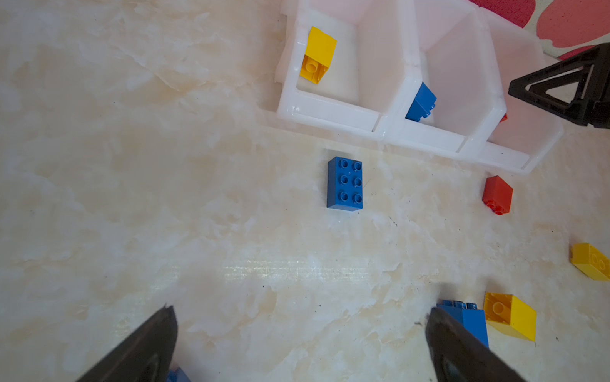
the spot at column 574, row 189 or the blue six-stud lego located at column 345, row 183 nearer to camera the blue six-stud lego located at column 345, row 183
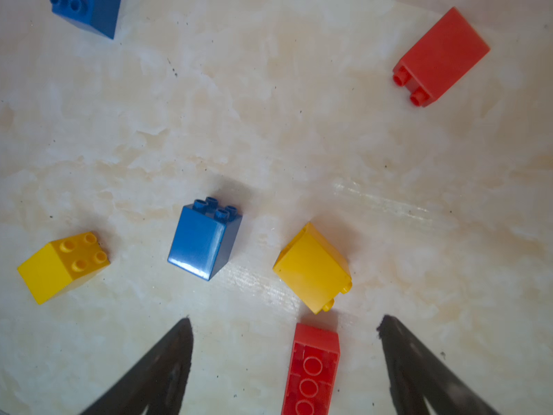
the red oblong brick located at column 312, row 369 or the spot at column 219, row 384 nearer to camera the red oblong brick located at column 312, row 369
